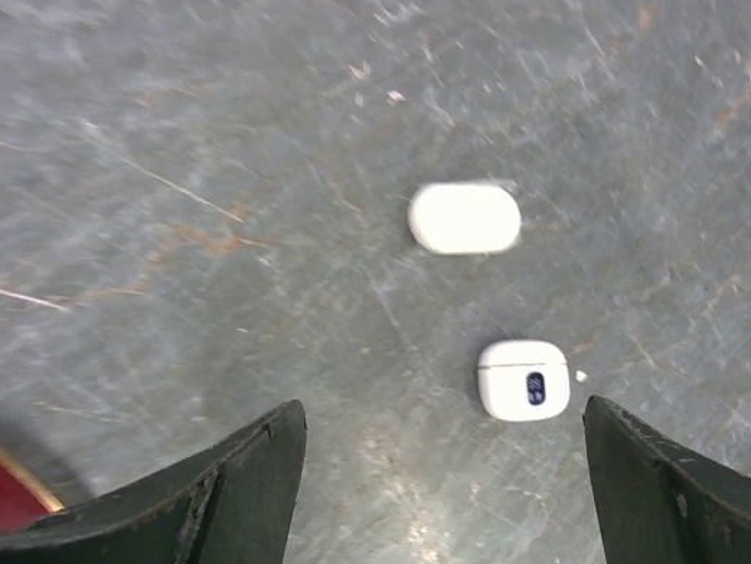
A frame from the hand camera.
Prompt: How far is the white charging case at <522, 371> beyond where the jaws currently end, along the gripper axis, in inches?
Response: 4.1

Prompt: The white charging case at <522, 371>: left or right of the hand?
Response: right

